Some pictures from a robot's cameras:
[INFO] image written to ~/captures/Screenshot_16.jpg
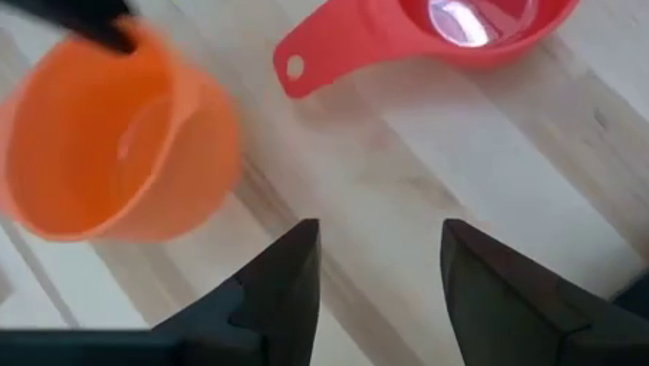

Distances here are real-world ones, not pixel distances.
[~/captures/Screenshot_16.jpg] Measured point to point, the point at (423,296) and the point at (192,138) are 13.6 centimetres apart.
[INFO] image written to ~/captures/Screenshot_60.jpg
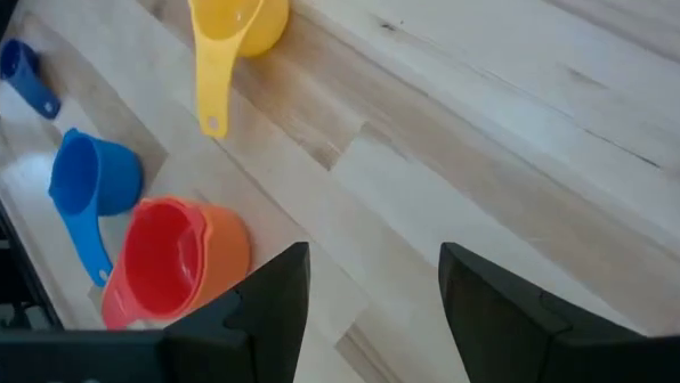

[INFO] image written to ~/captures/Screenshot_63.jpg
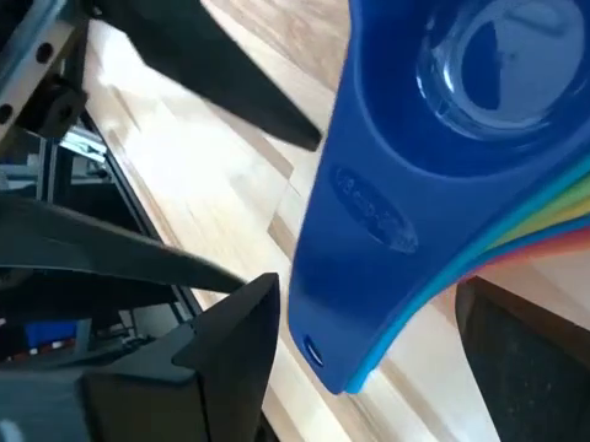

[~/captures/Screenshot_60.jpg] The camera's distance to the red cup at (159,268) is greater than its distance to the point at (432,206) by 6.0 centimetres.
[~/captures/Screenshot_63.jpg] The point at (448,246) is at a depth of 7.6 centimetres.
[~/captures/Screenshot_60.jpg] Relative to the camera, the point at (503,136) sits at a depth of 21.2 centimetres.
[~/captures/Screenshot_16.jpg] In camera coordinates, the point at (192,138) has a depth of 16.4 centimetres.
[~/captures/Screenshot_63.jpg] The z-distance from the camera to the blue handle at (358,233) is 9.4 centimetres.
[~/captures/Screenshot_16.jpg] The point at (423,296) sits 23.0 centimetres from the camera.
